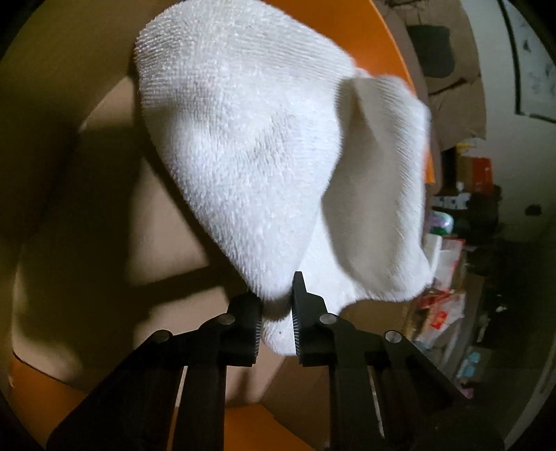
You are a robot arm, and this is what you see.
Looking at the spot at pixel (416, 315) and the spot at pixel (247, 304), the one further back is the spot at pixel (416, 315).
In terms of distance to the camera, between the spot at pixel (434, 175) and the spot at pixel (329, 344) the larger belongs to the spot at pixel (434, 175).
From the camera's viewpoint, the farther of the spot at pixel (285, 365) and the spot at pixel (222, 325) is the spot at pixel (285, 365).
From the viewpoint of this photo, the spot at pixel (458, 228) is 2067 millimeters away.
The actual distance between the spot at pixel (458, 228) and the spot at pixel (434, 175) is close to 1761 millimeters.
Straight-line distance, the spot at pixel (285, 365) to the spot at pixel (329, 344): 120 millimeters.
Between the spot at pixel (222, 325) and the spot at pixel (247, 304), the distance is 17 millimeters.
